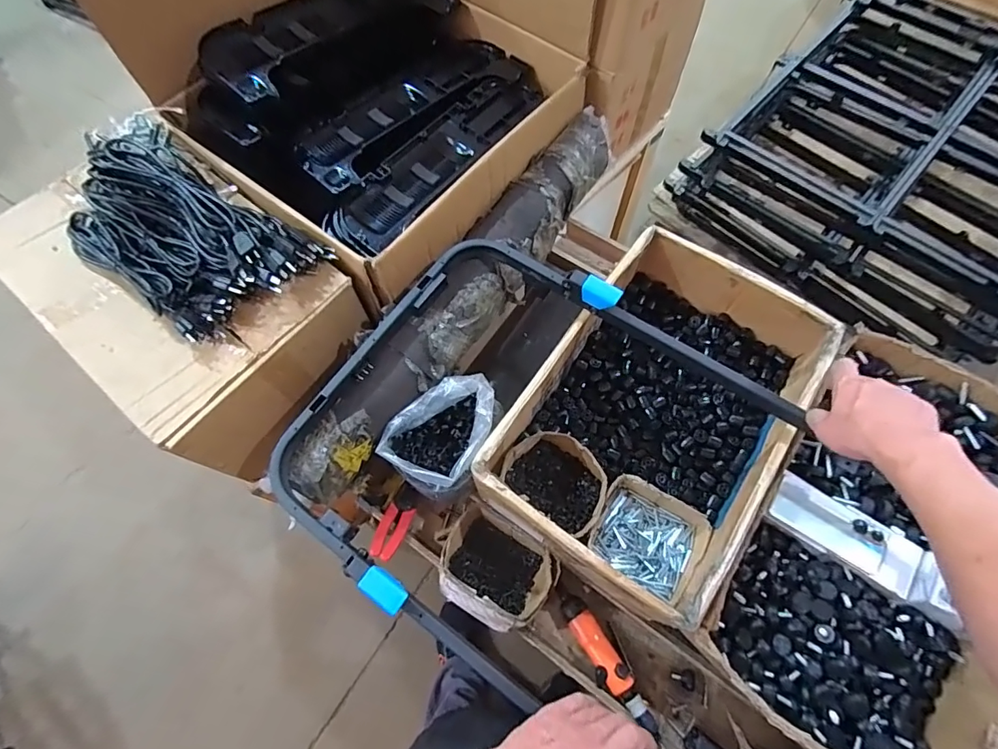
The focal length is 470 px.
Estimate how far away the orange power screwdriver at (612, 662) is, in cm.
71.8
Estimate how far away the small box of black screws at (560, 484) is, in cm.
76.1
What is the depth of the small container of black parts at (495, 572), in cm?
73.9
